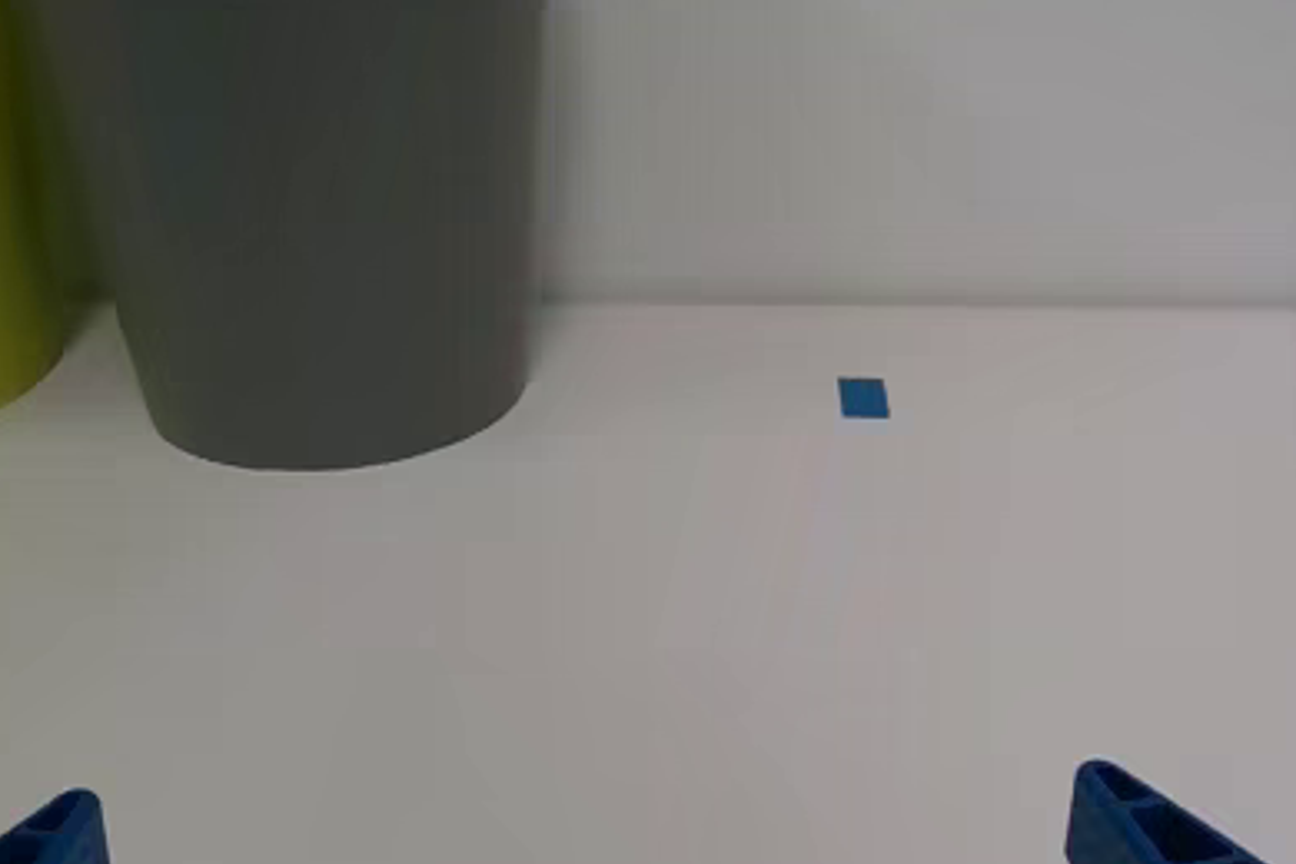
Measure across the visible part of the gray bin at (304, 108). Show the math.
Actual span ≈ 16.2 cm
Edge pixels: (71, 138), (536, 124)
Apparent span = sqrt((536 - 71)^2 + (138 - 124)^2) = 465 px
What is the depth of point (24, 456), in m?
0.502
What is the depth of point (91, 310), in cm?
63.6
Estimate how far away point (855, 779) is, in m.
0.334
